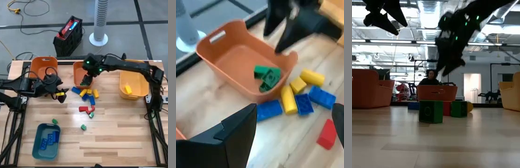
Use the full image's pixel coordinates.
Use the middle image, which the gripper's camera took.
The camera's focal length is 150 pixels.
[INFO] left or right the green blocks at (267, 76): left
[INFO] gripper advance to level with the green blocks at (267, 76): 9.5 in
